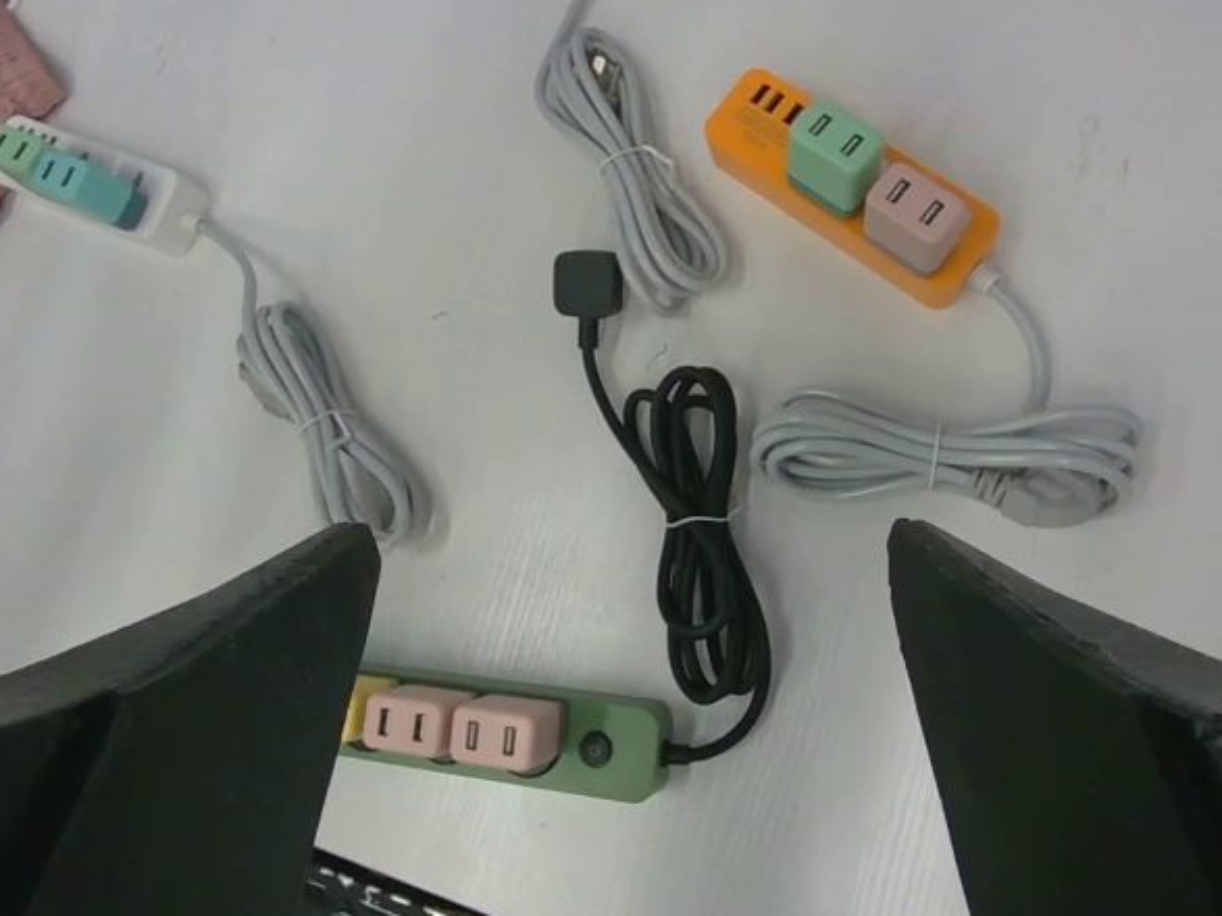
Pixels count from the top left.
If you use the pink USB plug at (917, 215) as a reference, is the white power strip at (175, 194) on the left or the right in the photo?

left

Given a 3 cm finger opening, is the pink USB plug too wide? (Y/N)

Y

